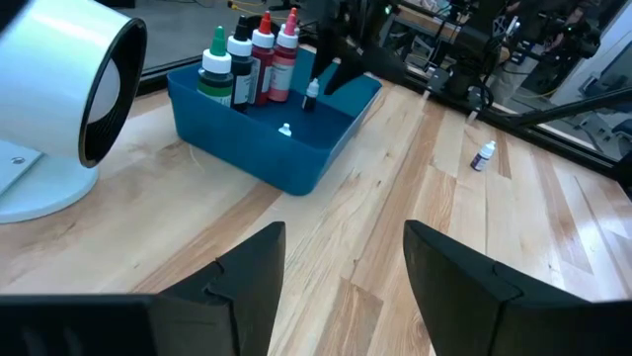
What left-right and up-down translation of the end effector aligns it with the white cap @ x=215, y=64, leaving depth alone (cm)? 11.1 to the left, 5.6 up
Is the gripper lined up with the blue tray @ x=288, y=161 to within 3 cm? No
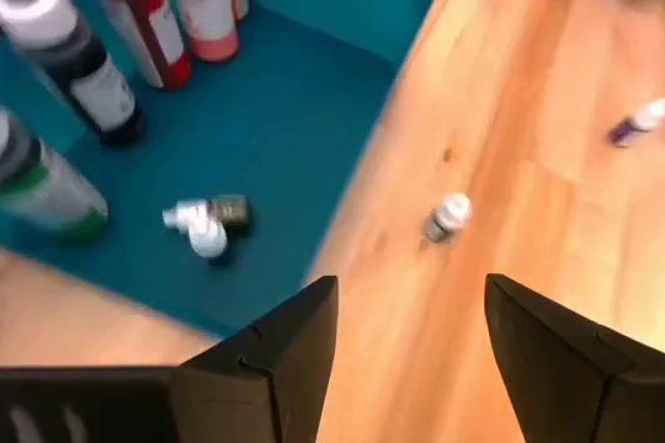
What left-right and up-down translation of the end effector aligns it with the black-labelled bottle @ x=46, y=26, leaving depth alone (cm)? 15.7 to the left, 7.9 up
